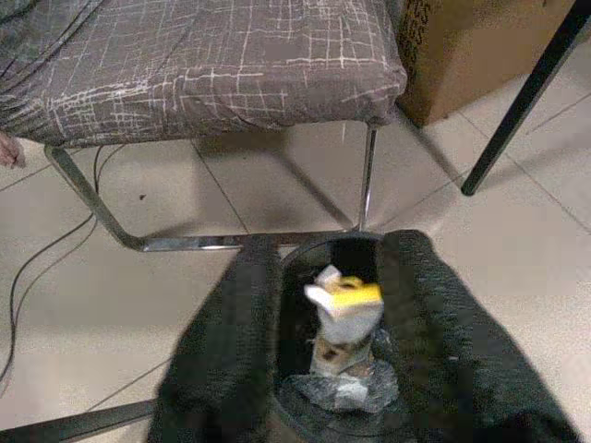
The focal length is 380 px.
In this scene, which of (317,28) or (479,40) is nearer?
(317,28)

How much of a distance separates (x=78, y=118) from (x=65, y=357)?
0.501m

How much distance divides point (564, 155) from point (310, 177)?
0.544 metres

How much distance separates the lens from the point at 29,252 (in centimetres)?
76.6

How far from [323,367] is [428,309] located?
53.5 cm

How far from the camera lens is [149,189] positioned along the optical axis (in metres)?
0.808

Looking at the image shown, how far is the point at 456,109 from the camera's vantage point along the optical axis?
83.9 cm

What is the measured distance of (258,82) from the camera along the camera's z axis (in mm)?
367

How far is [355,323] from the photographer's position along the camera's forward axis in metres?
0.500

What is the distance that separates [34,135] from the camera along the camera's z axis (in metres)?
0.404

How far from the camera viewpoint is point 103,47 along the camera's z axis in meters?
0.403

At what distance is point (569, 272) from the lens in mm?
694

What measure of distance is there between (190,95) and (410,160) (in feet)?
1.824

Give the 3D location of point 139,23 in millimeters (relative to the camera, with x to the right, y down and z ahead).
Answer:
(-176, -221, 412)

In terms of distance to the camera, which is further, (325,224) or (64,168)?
(325,224)

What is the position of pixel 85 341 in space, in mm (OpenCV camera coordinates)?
(-395, 221, 691)

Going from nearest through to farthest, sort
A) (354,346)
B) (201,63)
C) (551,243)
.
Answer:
1. (201,63)
2. (354,346)
3. (551,243)

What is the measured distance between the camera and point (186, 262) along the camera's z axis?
29.12 inches

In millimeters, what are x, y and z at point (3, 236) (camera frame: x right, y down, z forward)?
(-621, 31, 783)

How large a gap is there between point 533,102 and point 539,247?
0.312 meters

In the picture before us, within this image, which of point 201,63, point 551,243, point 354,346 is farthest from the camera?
point 551,243

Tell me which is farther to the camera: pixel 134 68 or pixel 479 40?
pixel 479 40

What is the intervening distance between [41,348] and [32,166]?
0.411m
